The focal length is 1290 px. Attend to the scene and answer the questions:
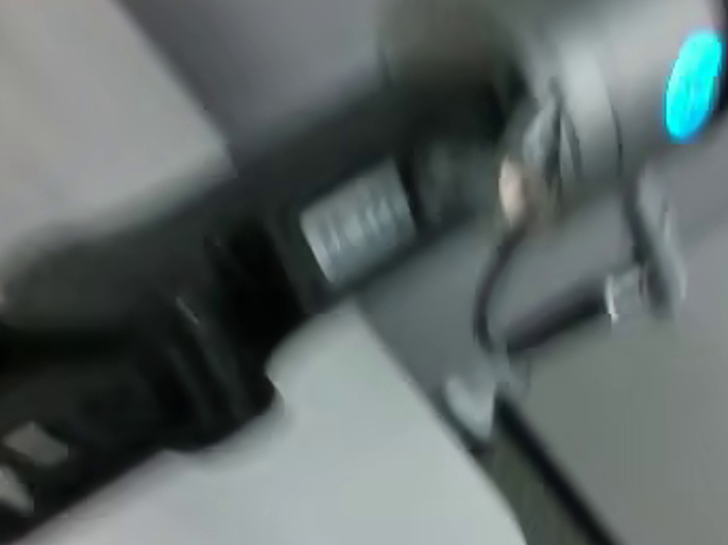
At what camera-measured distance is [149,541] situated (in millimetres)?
402

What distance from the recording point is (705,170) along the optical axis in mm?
625

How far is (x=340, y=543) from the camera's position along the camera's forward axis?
50.3 cm

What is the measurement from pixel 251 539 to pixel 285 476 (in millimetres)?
49

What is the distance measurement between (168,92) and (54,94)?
0.101 meters

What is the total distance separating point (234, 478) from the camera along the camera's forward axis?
464 millimetres

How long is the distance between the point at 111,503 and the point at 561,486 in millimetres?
2358

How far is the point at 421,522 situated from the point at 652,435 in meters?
2.095

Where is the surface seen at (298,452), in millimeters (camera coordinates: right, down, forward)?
(-26, 73, 515)

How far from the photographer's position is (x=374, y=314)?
0.662 meters

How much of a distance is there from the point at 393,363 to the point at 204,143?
14.8 cm

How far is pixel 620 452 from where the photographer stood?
261.5 cm

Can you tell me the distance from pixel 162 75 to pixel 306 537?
24.2cm

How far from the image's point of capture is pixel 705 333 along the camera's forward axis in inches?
97.05

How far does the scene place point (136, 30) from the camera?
63.0 centimetres

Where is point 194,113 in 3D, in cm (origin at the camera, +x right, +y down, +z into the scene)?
(-8.1, -7.5, 61.8)

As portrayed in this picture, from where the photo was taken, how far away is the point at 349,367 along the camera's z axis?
60.2 centimetres

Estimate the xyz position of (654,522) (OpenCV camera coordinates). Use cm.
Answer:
(60.1, 51.9, 267.3)
